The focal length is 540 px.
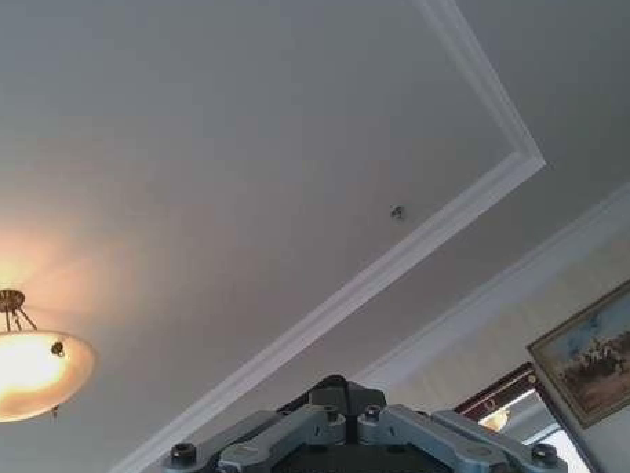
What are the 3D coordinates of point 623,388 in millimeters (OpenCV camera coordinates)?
(1831, 899, 3118)

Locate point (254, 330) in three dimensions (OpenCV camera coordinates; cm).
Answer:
(-35.6, 55.2, 315.2)

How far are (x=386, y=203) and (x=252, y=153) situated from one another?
85.6 cm

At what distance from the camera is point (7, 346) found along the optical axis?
1780 mm

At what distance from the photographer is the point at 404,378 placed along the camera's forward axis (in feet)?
12.86

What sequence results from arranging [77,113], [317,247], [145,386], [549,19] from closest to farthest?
[77,113] → [549,19] → [317,247] → [145,386]

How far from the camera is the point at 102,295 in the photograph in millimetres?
2385

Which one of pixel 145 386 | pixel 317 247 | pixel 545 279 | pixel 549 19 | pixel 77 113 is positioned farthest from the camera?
pixel 545 279

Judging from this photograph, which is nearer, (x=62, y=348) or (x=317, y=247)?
(x=62, y=348)

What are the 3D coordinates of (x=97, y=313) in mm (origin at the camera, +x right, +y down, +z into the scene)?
(-1000, 356, 2463)

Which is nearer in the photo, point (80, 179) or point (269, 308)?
point (80, 179)

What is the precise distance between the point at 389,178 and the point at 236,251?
0.80 meters

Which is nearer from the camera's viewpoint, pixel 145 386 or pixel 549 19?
pixel 549 19

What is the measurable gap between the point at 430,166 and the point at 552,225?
1.27 m

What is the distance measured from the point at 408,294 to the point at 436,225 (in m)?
0.56

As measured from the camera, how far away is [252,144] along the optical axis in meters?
2.08

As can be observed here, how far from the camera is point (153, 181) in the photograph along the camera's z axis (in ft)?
6.63

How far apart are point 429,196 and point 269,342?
4.399 feet

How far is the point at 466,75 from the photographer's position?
224.8 cm

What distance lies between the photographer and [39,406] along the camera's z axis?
1950mm

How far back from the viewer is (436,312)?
12.346 ft

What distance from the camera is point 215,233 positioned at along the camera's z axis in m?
2.38

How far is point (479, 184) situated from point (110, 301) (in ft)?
6.38
